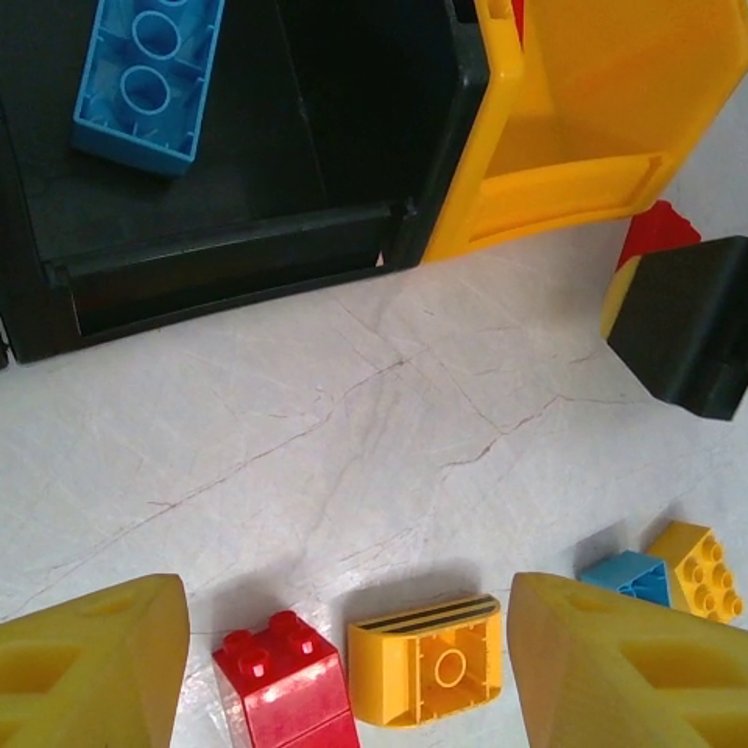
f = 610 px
Pulling a blind down over this picture from the top, which disappears first: the blue lego at [151, 53] or the yellow lego at [429, 663]?
[a] the yellow lego
[b] the blue lego
b
With pixel rows counted downward from the top edge, which has the larger row number, the blue lego at [151, 53] or the red lego at [282, 686]?
[a] the blue lego
[b] the red lego
b
In the camera image, which way should you move to go from the red lego at [282, 686] toward the blue lego at [151, 53], right or left?
[a] left
[b] right
a
Would moving the gripper rightward in the image take it from the blue lego at [151, 53] toward the red lego at [282, 686]?
[a] yes
[b] no
a
